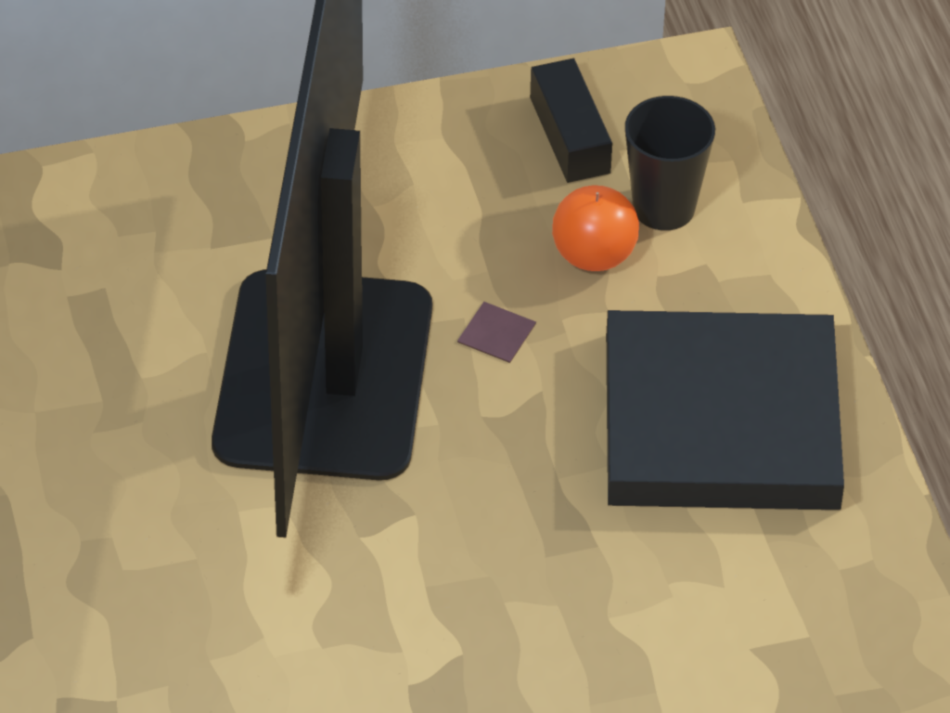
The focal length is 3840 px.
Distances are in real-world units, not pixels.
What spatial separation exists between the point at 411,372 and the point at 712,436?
27.0 cm

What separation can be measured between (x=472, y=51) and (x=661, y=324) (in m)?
0.635

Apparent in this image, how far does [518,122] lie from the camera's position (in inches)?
137.94

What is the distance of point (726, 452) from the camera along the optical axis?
321.2 centimetres

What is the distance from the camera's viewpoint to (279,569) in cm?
316.9

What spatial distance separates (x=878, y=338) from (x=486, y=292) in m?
0.896

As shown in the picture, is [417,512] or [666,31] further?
[666,31]

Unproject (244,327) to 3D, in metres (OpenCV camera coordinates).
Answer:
(-0.200, -0.025, 3.326)

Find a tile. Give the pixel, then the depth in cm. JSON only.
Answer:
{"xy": [496, 331], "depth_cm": 333.7}

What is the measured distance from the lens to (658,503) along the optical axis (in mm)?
3213

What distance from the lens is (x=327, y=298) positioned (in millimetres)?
3184

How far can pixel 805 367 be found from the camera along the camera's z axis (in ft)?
10.741

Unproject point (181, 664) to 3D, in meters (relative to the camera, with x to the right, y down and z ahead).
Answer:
(-0.237, 0.249, 3.105)

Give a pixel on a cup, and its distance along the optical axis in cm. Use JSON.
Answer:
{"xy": [667, 159], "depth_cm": 333.5}

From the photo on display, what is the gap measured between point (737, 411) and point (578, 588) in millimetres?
213

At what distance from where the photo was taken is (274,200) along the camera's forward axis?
343.6 cm

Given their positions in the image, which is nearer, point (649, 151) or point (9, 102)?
point (649, 151)

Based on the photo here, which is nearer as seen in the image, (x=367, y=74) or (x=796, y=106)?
(x=367, y=74)

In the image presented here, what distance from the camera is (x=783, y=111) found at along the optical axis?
14.353ft
